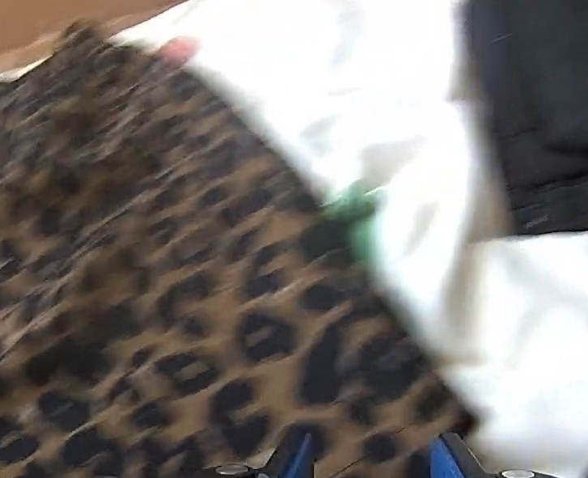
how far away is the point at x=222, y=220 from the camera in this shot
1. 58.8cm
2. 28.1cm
2

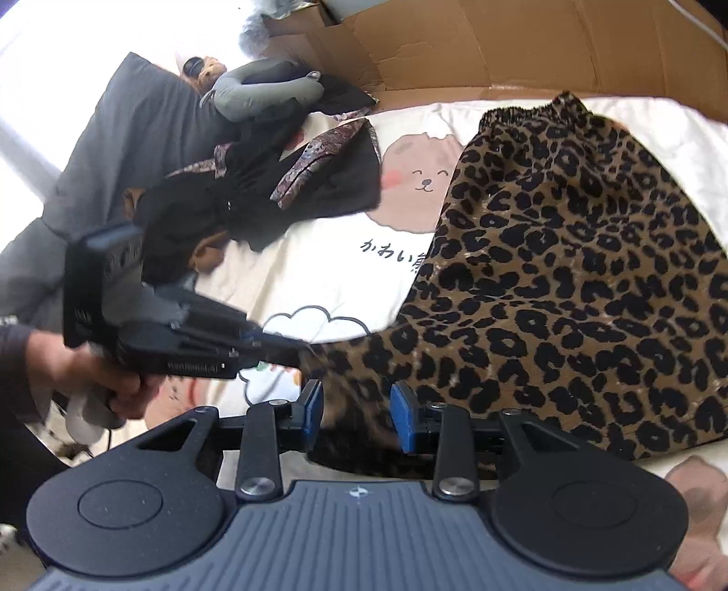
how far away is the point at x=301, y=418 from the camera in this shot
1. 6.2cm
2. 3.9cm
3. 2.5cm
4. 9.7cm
4

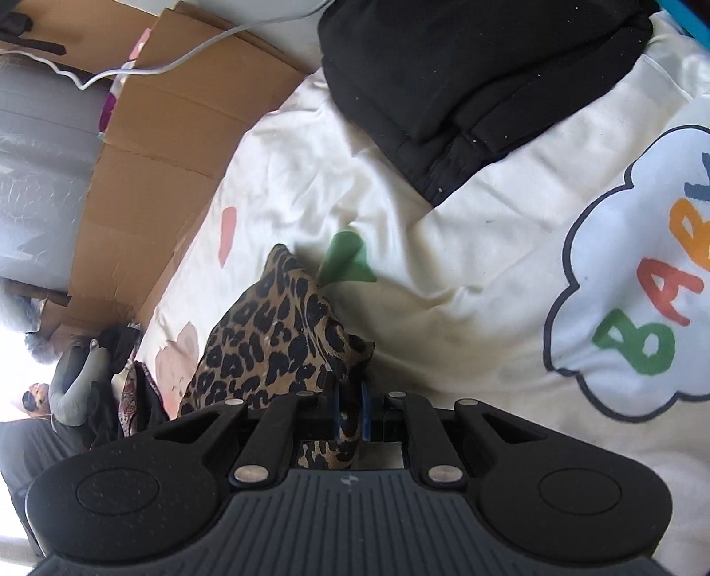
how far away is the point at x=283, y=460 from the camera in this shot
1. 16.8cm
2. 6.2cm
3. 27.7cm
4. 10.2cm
2

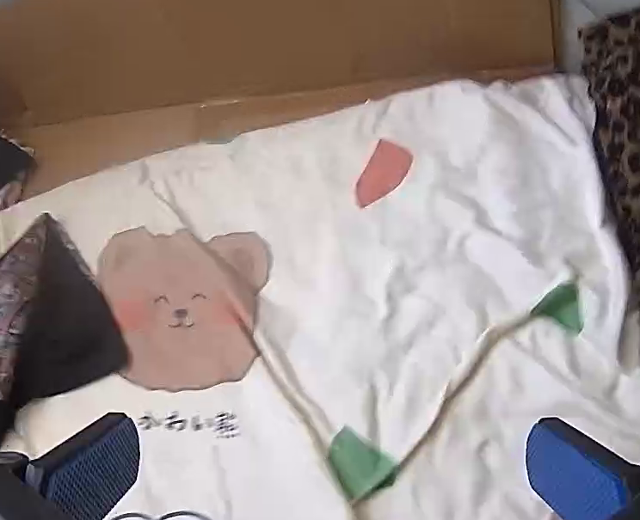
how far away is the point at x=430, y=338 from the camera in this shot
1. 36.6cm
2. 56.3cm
2

